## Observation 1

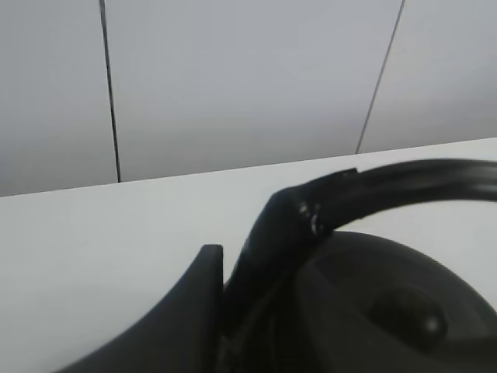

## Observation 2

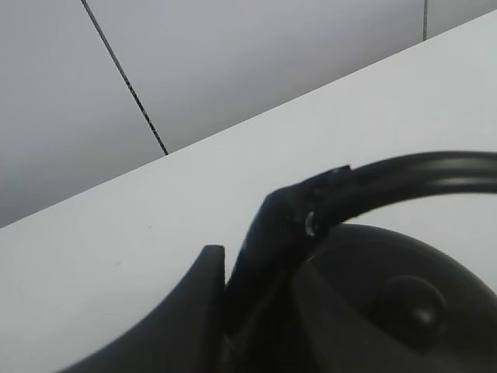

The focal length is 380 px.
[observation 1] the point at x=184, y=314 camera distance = 77 mm
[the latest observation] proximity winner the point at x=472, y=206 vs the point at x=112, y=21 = the point at x=472, y=206
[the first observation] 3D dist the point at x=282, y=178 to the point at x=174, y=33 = 220 mm
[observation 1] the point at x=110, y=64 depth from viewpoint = 456 mm
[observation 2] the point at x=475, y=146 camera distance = 297 mm
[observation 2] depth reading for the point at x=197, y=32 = 434 mm
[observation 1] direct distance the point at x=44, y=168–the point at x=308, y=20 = 390 mm
